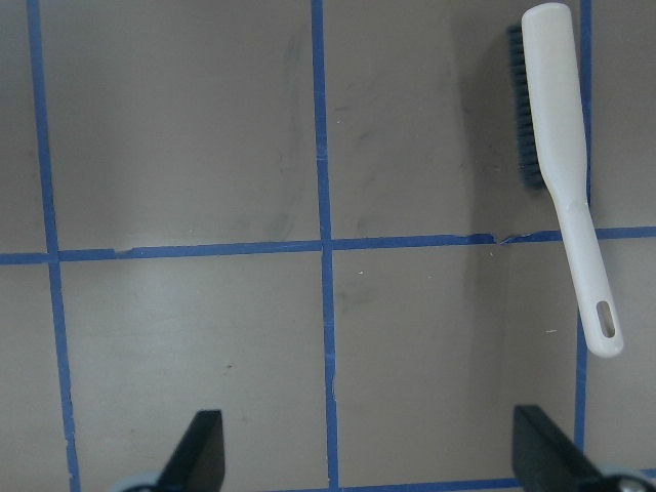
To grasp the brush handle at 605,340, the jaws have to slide right.
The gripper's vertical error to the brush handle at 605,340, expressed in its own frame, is 3.0cm down.
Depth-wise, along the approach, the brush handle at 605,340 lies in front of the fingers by 19.1cm.
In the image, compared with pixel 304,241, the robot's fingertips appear lower.
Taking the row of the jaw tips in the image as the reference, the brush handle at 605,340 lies above it.
